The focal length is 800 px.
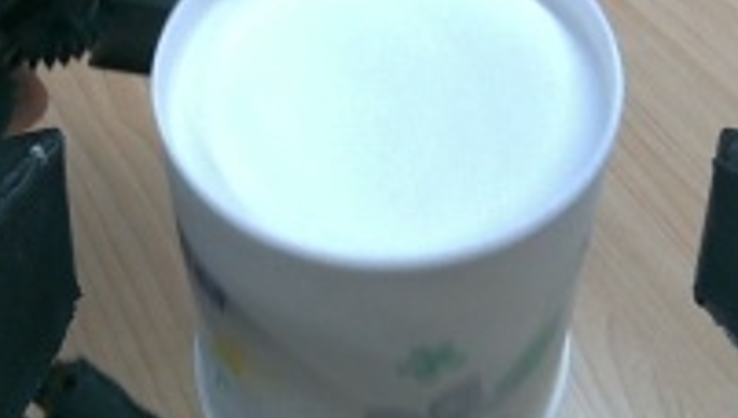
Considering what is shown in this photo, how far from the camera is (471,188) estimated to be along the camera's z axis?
97 mm

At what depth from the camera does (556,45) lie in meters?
0.106

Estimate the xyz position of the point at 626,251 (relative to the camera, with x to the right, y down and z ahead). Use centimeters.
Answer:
(8.9, 1.4, 28.7)

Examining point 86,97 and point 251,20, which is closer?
point 251,20

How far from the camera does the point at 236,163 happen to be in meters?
0.099

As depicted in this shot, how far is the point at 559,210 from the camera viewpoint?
0.315ft

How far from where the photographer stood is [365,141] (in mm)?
100

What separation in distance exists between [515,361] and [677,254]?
19.6cm

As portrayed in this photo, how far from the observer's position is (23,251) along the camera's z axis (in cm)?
7.9

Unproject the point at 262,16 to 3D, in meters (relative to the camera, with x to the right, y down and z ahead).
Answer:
(-0.015, -0.027, 0.109)

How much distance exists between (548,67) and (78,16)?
0.091 meters

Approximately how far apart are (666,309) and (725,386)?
0.028m

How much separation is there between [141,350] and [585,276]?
153 millimetres

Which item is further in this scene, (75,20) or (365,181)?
(75,20)

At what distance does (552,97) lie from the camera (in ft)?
0.339

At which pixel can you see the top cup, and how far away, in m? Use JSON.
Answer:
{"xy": [383, 218], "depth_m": 0.095}

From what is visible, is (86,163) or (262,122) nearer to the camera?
(262,122)

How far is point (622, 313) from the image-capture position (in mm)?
276
